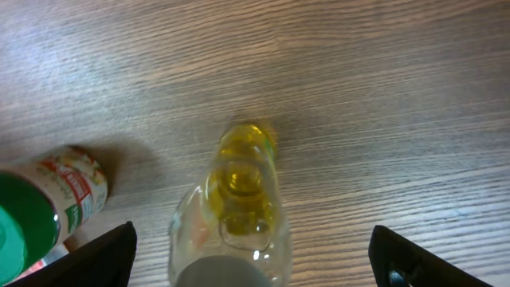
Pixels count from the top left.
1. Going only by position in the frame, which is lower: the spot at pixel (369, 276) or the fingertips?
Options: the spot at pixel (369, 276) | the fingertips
the spot at pixel (369, 276)
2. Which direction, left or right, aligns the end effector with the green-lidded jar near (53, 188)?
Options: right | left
left
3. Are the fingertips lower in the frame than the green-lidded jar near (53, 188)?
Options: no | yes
yes
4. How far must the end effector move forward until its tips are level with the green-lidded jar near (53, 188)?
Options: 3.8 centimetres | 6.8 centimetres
6.8 centimetres
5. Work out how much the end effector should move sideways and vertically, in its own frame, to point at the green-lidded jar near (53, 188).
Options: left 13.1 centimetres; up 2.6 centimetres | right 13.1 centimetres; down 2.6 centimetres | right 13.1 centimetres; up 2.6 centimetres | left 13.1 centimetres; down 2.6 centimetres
left 13.1 centimetres; down 2.6 centimetres
